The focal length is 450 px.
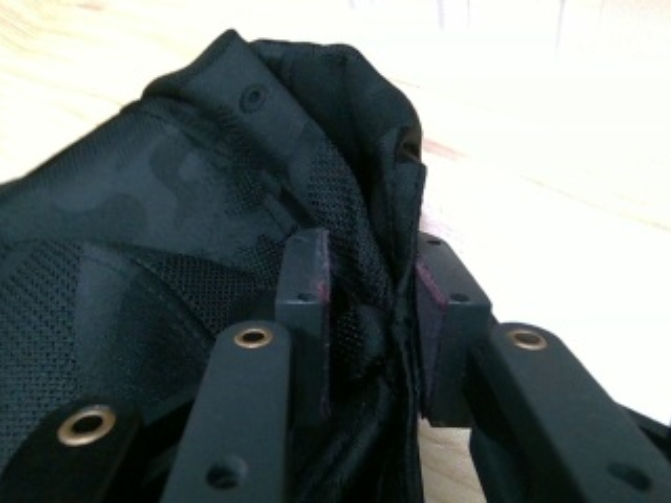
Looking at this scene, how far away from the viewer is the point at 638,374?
0.121 m

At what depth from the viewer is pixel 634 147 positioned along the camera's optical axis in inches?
6.06

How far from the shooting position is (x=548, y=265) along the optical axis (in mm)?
140

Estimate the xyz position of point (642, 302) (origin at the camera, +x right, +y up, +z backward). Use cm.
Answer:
(8.7, -1.5, -13.0)

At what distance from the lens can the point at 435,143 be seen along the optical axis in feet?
0.562

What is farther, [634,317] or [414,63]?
[414,63]

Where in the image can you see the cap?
(200, 239)

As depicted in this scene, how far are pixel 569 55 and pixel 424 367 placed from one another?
6.22 inches

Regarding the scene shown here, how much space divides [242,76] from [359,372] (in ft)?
0.327

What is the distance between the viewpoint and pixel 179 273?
11.3 cm

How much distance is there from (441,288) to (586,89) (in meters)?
0.134

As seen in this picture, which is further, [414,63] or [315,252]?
[414,63]

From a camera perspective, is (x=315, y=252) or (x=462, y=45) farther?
(x=462, y=45)

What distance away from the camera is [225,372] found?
0.063m

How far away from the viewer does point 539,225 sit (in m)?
0.147

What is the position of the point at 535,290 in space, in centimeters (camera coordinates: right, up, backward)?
(6.0, -1.2, -13.7)

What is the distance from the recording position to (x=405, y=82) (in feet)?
0.622

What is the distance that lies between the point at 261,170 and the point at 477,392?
0.088 meters
